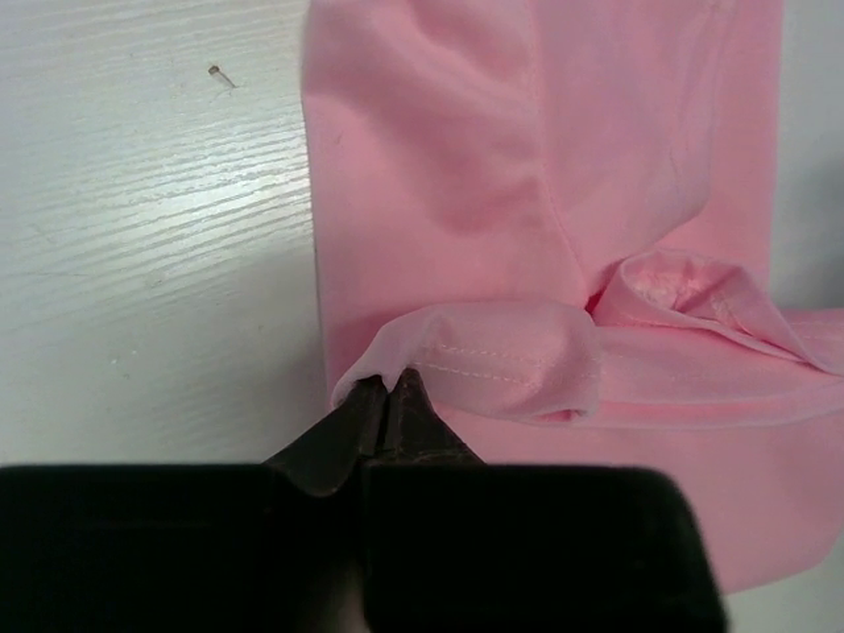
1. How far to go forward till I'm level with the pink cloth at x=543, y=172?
95 mm
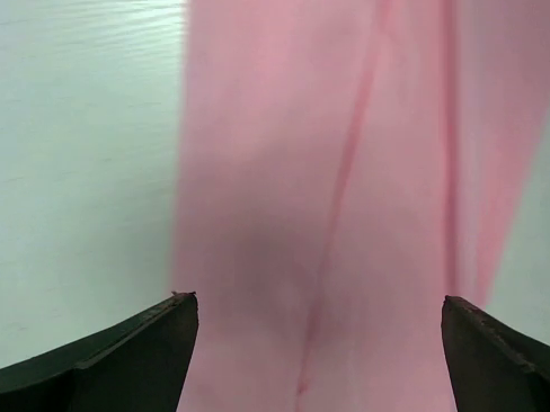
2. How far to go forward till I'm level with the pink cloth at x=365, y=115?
147 mm
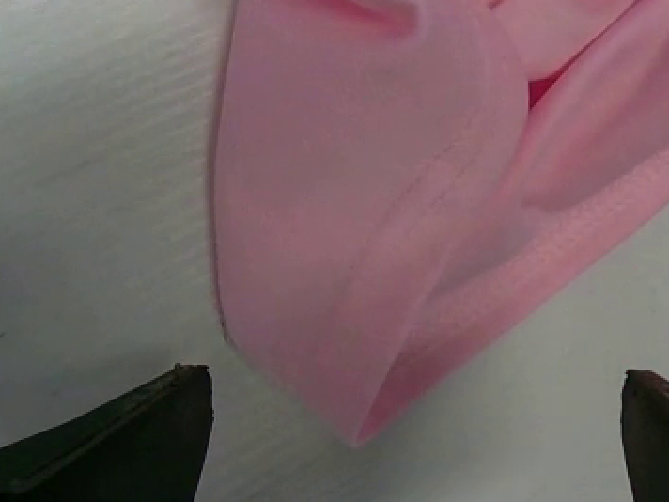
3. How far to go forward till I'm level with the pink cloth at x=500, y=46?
58 mm
